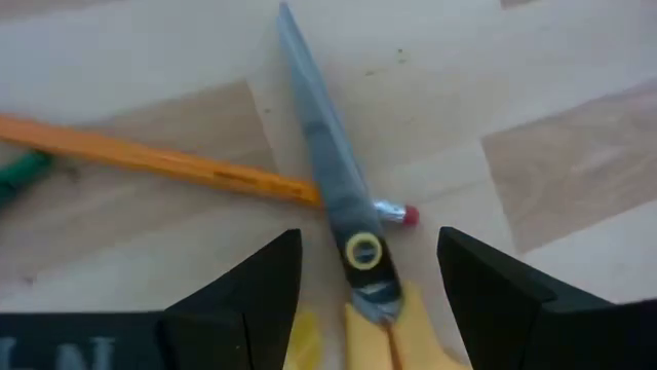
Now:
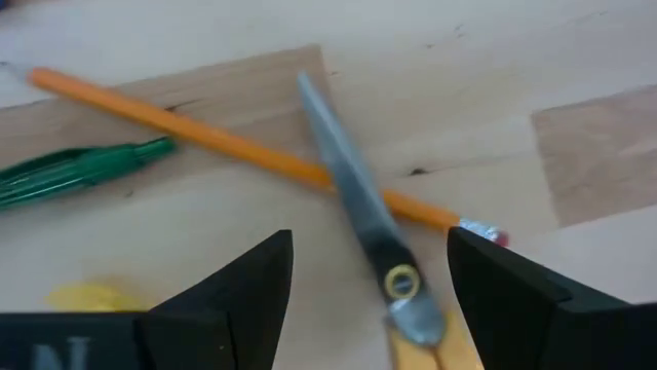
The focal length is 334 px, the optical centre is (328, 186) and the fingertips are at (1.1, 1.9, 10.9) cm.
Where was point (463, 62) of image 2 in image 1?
[408, 89]
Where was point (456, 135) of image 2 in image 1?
[406, 168]
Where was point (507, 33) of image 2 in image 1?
[452, 54]
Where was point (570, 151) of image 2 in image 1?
[522, 174]
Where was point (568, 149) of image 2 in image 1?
[520, 172]
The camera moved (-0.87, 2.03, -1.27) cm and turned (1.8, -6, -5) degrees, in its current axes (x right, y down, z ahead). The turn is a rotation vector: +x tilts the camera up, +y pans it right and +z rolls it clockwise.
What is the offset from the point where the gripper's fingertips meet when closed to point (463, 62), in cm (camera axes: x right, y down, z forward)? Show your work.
Same point in image 1: (408, 89)
Lens distortion: small
With the camera's turn undone = (408, 89) rotated by (-1.8, 6, 5) degrees = (453, 106)
Disparity in y = 106 - 62 = 44 px
Pixels from centre = 106 - 186 = -80 px
Depth = (focal length × move down - pixels from centre × move ahead) / disparity = (334 × 2.03 - (-80) × (-1.27)) / 44 = (678.02 - 101.6) / 44 = 576.42 / 44 = 13.1 cm
Right of the camera = (x - centre x) × depth / focal length = (463 - 328) × 13.1 / 334 = 5.3 cm
Down from the camera = (y - centre y) × depth / focal length = (62 - 186) × 13.1 / 334 = -4.9 cm
From the fingertips = (right, down, depth) - fingertips = (5.3, -4.9, 13.1) - (1.1, 1.9, 10.9) = (4.2, -6.8, 2.2) cm
Between the fingers? no
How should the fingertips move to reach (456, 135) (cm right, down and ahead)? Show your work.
Same point in image 1: (406, 168)
Lens distortion: small
With the camera's turn undone = (406, 168) rotated by (-1.8, 6, 5) degrees = (445, 187)
Disparity in y = 187 - 135 = 52 px
Pixels from centre = 187 - 186 = 1 px
Depth = (focal length × move down - pixels from centre × move ahead) / disparity = (334 × 2.03 - 1 × (-1.27)) / 52 = (678.02 - (-1.27)) / 52 = 679.29 / 52 = 13.1 cm
Right of the camera = (x - centre x) × depth / focal length = (456 - 328) × 13.1 / 334 = 5.0 cm
Down from the camera = (y - centre y) × depth / focal length = (135 - 186) × 13.1 / 334 = -2.0 cm
From the fingertips = (right, down, depth) - fingertips = (5.0, -2.0, 13.1) - (1.1, 1.9, 10.9) = (3.9, -3.9, 2.2) cm
Between the fingers? no
